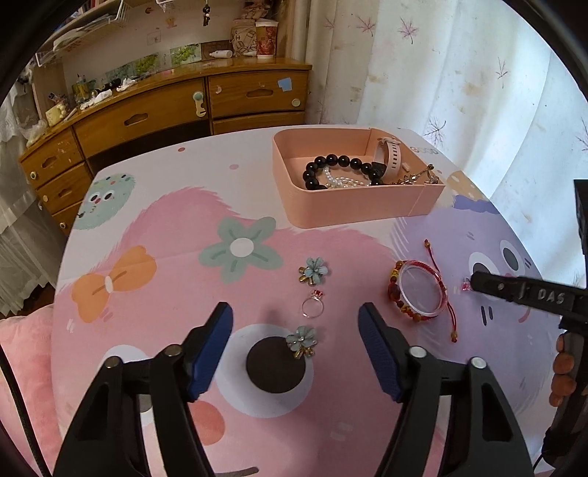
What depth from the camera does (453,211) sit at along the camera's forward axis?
0.842 ft

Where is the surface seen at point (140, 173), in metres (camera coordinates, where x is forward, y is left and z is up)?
(0.262, 0.222, 0.111)

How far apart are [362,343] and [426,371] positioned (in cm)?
9.9

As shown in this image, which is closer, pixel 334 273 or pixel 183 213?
pixel 334 273

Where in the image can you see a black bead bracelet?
(342,161)

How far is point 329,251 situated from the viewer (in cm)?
20.1

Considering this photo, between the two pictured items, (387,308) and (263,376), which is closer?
(263,376)

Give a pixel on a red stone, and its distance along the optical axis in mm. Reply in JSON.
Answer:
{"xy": [312, 306], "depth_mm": 169}

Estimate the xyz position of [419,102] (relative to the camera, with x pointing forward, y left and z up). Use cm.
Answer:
(37.7, -28.9, 33.5)

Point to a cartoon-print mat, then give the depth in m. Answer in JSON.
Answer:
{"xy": [183, 239], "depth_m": 0.199}

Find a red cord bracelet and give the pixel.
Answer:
(419,294)

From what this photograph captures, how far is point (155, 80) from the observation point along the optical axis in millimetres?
467

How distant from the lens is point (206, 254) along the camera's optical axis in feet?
0.624

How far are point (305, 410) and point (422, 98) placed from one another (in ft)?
1.918

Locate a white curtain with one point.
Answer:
[459, 73]

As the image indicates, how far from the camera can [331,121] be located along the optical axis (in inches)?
24.17

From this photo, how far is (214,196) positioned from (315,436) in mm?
244

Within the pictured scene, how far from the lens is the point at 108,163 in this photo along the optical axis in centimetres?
56.5

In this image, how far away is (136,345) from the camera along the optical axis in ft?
0.443

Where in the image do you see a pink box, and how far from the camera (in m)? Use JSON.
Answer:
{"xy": [353, 209], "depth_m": 0.208}

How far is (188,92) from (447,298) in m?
0.779

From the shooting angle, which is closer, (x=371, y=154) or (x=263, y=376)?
(x=263, y=376)

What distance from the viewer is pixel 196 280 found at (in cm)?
17.4
